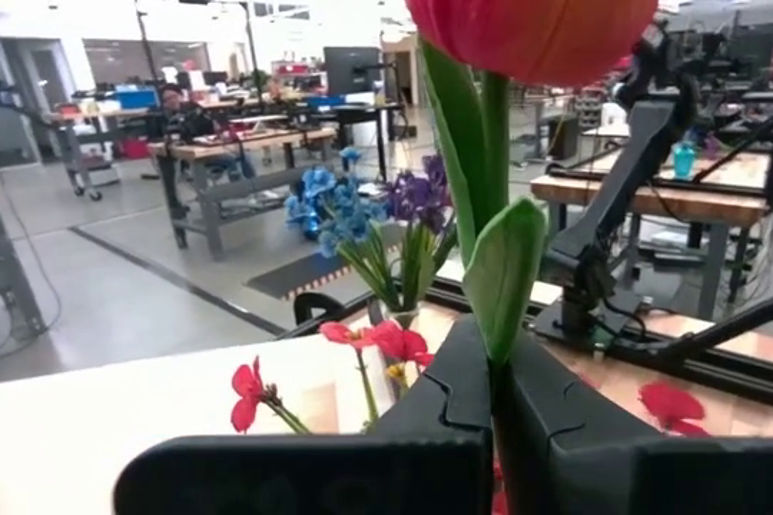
Input: Could you tell me the width of the leaf at pixel 504,272 in centimetres? Tell me briefly.
Output: Best guess: 1.3 centimetres.
Input: Along the viewing direction, how far away is the leaf at pixel 504,272 in centimetres? Answer in a sentence.
Output: Its depth is about 8.5 centimetres.
